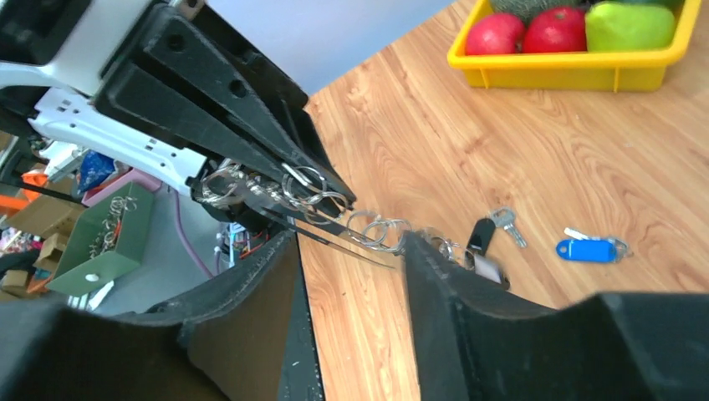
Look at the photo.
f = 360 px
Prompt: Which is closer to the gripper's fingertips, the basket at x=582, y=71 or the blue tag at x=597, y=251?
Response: the blue tag

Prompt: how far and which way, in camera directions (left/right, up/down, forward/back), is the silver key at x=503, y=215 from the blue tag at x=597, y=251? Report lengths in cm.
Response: left by 6.0cm, then up by 3.1cm, then forward by 6.8cm

